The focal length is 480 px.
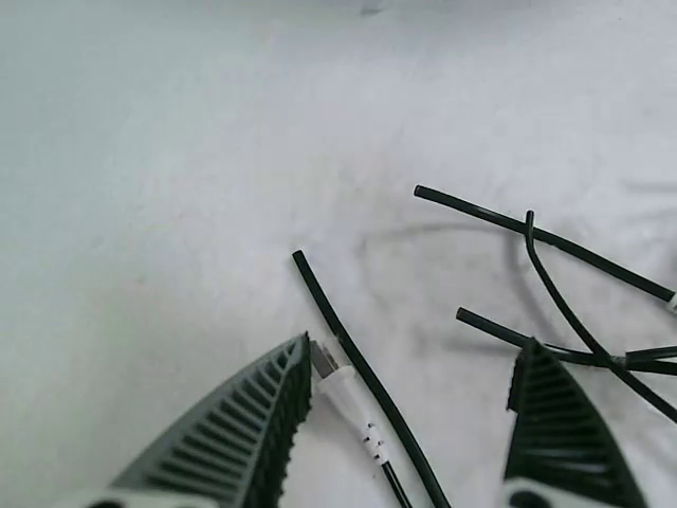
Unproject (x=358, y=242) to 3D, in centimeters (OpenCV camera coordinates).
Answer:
(0.9, -0.7, 23.7)

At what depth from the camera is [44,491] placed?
7.53 inches

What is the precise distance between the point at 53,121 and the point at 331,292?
218 millimetres

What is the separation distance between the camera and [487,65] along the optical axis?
29.4 centimetres

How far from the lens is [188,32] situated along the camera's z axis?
33.8 cm

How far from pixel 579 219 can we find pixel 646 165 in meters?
0.051

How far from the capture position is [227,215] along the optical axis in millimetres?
253

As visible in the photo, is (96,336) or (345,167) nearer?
(96,336)

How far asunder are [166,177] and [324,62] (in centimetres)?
12.5

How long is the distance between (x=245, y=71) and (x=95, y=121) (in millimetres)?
99

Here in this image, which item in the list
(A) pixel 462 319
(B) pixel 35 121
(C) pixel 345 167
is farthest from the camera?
(B) pixel 35 121

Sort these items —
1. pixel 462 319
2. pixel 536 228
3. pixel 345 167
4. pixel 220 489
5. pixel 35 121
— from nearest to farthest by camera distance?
1. pixel 220 489
2. pixel 462 319
3. pixel 536 228
4. pixel 345 167
5. pixel 35 121

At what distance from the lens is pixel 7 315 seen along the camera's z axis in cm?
23.3

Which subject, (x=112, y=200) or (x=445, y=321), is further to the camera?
(x=112, y=200)

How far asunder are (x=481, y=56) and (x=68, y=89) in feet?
0.881

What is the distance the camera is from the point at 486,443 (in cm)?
18.6

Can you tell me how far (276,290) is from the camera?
228 mm

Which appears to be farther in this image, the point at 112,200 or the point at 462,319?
the point at 112,200

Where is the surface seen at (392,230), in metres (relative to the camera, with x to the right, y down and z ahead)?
(0.027, -0.013, 0.239)

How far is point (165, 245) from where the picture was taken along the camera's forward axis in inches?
9.72

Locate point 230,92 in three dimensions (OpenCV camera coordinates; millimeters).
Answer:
(-69, -103, 302)

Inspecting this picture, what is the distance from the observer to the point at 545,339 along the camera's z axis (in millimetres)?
205

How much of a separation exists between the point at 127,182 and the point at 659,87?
30.7 centimetres
